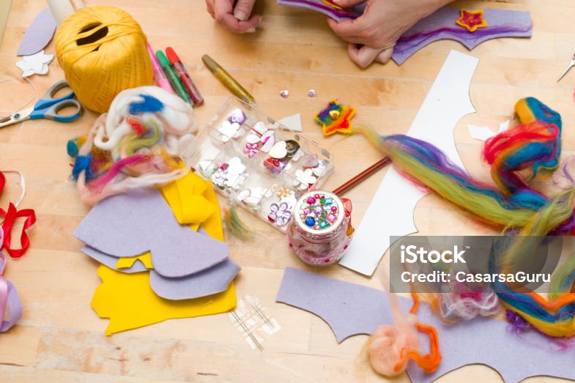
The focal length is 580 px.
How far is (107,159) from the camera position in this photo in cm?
106

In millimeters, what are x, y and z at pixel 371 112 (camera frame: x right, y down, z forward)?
(162, -154, 1120)

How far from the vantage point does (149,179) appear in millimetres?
1033

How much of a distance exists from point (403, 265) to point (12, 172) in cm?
73

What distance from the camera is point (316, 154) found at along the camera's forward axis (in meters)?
1.08

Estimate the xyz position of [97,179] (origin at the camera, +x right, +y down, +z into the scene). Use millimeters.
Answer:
(-334, -22, 1042)

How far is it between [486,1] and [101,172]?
859mm

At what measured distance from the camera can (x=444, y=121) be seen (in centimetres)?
110

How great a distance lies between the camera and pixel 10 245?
1.04 metres

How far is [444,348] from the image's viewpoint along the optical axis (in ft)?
3.03

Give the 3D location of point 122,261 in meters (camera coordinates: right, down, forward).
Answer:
(-0.28, 0.12, 1.00)

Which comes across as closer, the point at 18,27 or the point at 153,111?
the point at 153,111

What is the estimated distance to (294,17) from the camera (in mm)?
1229

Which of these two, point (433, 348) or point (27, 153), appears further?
point (27, 153)

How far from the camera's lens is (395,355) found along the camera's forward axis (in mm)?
894

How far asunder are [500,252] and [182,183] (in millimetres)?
564

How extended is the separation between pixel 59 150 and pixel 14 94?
6.8 inches

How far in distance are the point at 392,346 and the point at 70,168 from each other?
0.66 metres

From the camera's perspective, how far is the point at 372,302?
97 centimetres

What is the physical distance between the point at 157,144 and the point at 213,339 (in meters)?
0.36
